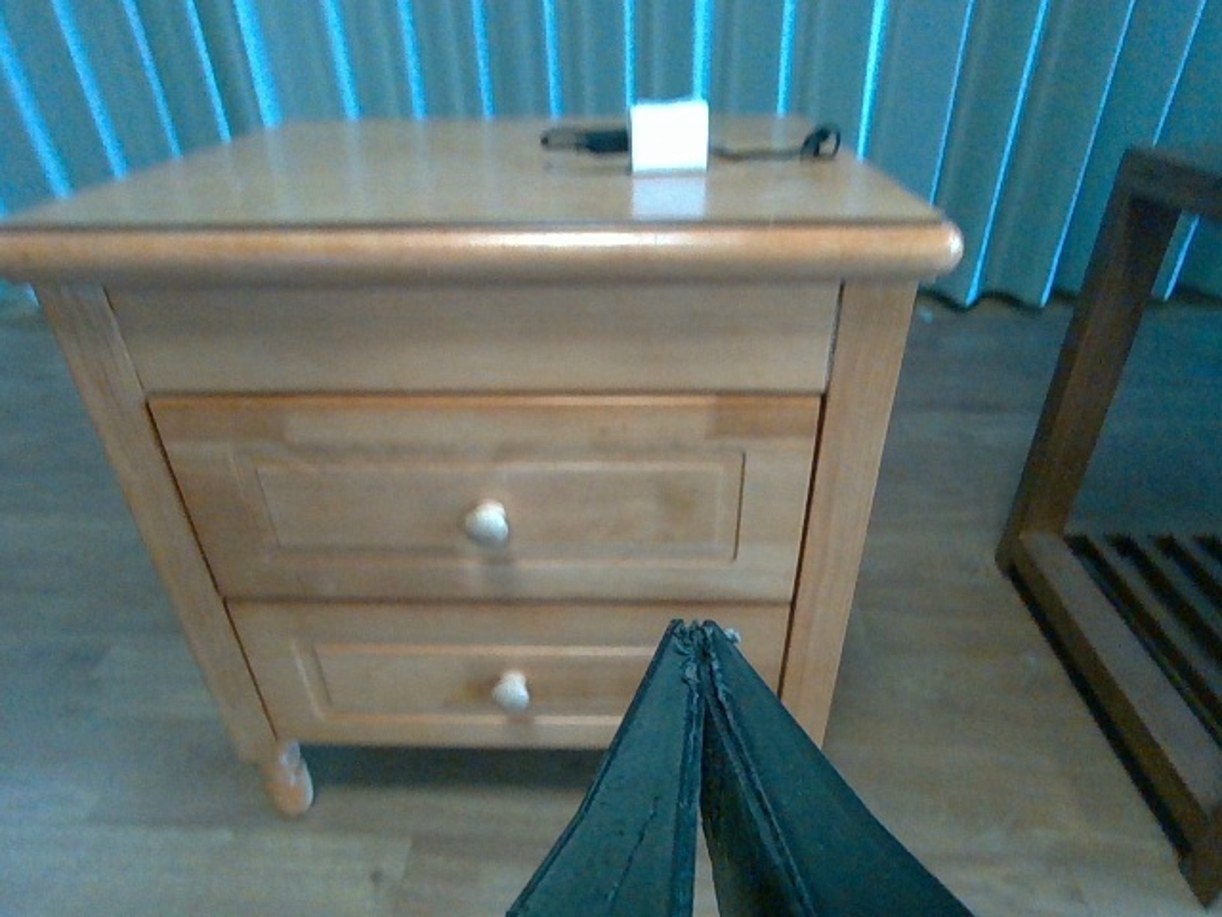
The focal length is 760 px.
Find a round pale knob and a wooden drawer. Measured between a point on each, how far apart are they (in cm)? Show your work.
Round pale knob: at (510, 692), depth ~ 51.7 cm
Wooden drawer: at (608, 335), depth ~ 38.6 cm
Gap across the image ~ 23.0 cm
Depth gap = 51.7 - 38.6 = 13.1 cm
Straight-line distance = sqrt(gap across the image**2 + depth gap**2) = sqrt(23.0**2 + 13.1**2) = 26.5 cm
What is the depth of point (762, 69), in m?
1.507
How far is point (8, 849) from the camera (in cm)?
62.6
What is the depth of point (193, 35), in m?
1.386
